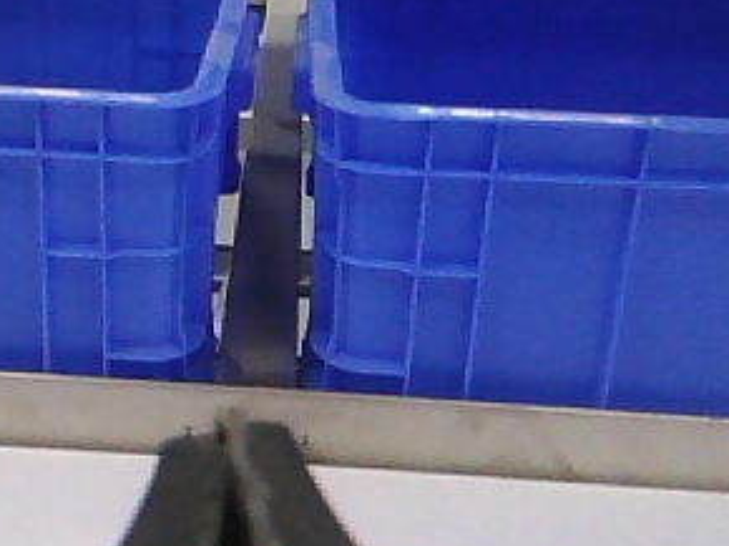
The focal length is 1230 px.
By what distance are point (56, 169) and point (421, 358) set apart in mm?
193

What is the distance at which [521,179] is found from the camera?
1.810 ft

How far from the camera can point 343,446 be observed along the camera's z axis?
23.79 inches

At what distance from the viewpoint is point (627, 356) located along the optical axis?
0.60 meters

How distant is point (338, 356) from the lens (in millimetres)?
601

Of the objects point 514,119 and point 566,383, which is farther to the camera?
point 566,383

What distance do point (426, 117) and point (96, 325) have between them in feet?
0.62

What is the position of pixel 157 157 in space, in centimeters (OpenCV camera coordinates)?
(-9.2, -5.1, 54.4)

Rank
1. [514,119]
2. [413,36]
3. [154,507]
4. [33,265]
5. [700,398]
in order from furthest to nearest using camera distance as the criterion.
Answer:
[413,36], [700,398], [33,265], [514,119], [154,507]

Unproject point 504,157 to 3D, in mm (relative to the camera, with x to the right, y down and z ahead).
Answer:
(60, -50, 547)

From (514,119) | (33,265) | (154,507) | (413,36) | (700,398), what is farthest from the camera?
(413,36)

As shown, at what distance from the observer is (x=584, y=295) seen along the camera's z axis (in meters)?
0.58

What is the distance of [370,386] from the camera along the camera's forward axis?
1.988 ft

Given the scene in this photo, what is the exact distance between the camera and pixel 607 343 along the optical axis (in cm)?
59.3

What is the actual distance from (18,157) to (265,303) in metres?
0.17

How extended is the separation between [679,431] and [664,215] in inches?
4.24

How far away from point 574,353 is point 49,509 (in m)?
0.25

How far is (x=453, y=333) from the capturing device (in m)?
0.59

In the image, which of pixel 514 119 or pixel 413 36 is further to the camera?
pixel 413 36

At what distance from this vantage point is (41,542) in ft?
1.71

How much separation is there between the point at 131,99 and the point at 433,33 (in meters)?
0.35

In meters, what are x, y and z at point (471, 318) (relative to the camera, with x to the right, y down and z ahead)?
(0.049, 0.021, 0.587)
